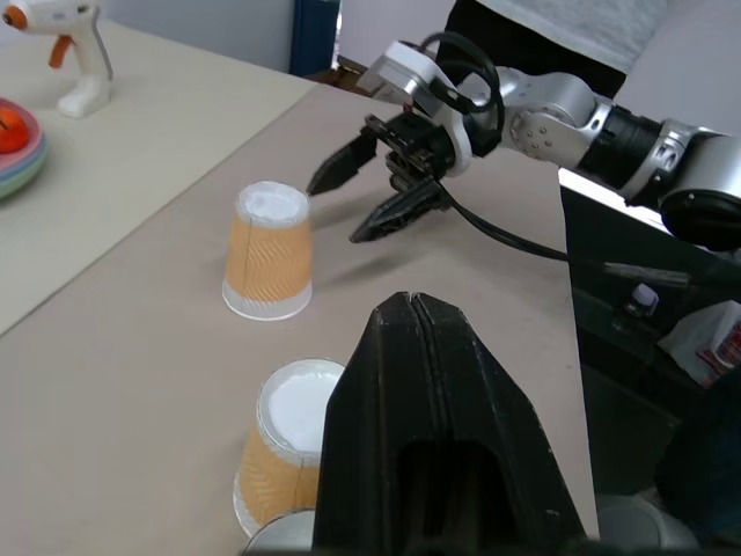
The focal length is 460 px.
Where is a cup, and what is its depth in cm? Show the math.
Pixel: (266, 286)
Edges: (267, 182), (267, 320)
Size in pixels = 320 - 182 = 138 px
Physical size ~ 10.3 cm
Depth = focal length * physical size / size in pixels = 460 * 10.3 / 138 = 34.3 cm
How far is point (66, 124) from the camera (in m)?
0.512
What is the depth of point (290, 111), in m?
0.658
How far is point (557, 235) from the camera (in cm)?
51.5
